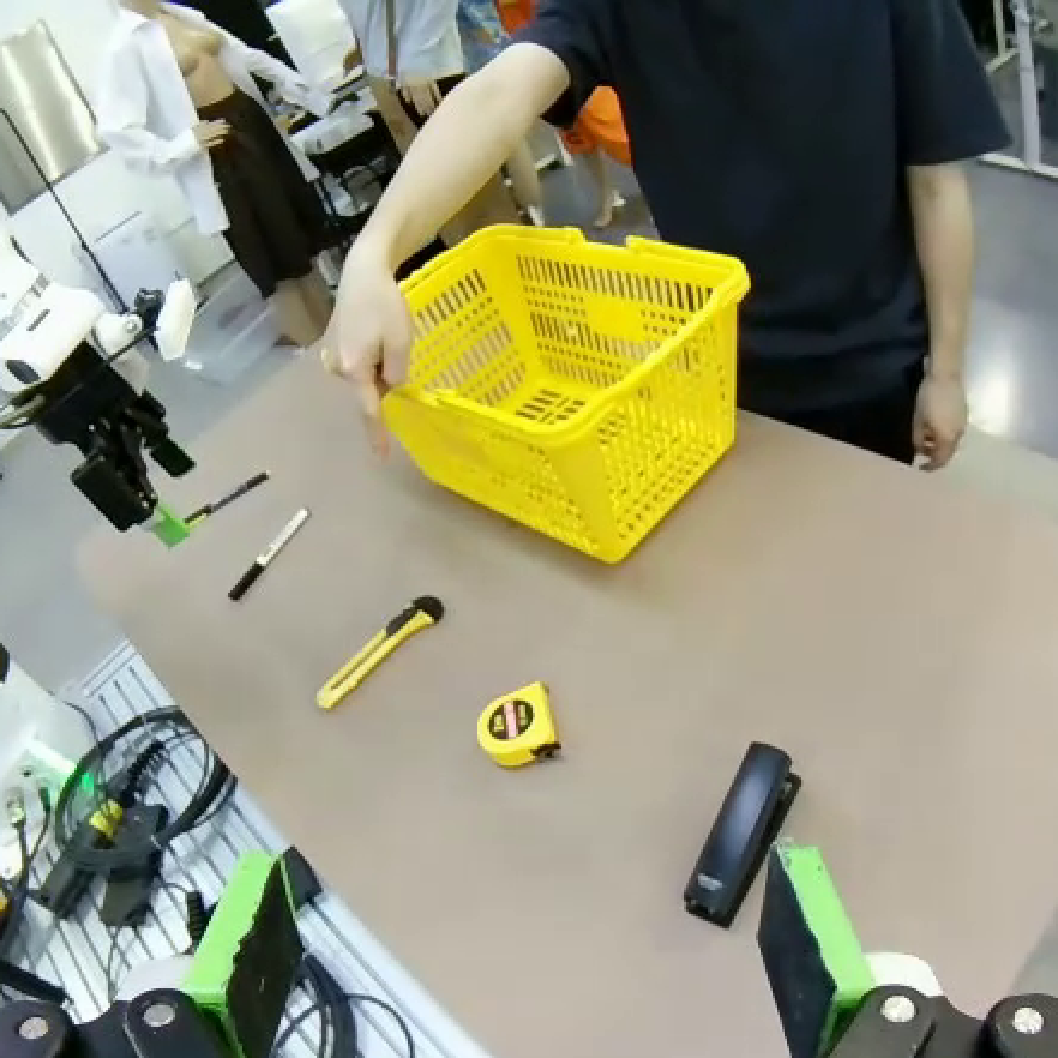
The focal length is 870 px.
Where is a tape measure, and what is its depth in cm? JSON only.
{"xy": [519, 732], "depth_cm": 65.6}
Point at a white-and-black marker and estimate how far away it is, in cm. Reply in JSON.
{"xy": [284, 538], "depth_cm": 95.7}
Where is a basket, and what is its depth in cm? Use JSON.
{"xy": [560, 385], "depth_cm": 96.5}
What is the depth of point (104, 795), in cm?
96.6
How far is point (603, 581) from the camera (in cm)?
76.0
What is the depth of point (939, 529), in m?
0.67
